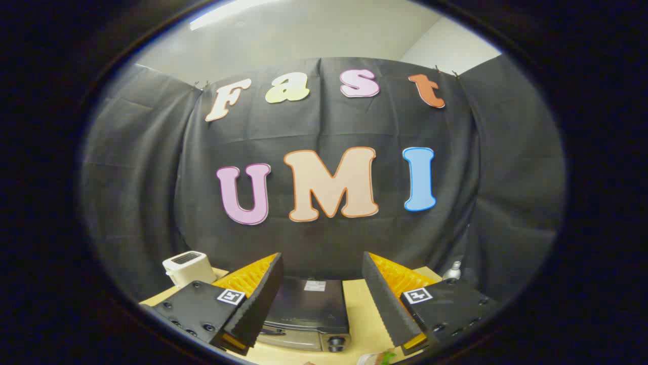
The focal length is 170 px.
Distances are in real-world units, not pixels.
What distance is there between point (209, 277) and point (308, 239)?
473mm

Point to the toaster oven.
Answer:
(309, 314)

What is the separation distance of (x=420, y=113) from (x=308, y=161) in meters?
0.576

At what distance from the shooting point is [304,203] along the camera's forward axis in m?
0.631

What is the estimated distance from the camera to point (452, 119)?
23.10 inches

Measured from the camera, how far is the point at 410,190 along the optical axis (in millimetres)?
608

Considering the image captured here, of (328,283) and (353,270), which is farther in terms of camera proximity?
(353,270)

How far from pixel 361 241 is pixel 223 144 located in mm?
804

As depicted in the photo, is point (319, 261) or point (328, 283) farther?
point (319, 261)

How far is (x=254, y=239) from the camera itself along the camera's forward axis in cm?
65.0

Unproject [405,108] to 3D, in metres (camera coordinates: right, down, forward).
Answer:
(0.352, -0.419, 0.604)

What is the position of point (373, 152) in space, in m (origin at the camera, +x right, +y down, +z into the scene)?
(0.181, -0.165, 0.613)

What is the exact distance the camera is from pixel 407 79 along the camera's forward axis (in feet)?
1.962

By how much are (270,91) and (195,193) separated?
711 mm

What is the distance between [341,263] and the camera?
627mm

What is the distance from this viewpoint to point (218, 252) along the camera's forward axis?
0.666 m

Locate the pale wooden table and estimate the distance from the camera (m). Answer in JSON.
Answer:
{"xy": [357, 309], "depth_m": 0.418}

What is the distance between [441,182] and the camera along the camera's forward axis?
0.600 meters

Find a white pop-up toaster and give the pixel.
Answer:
[187, 267]
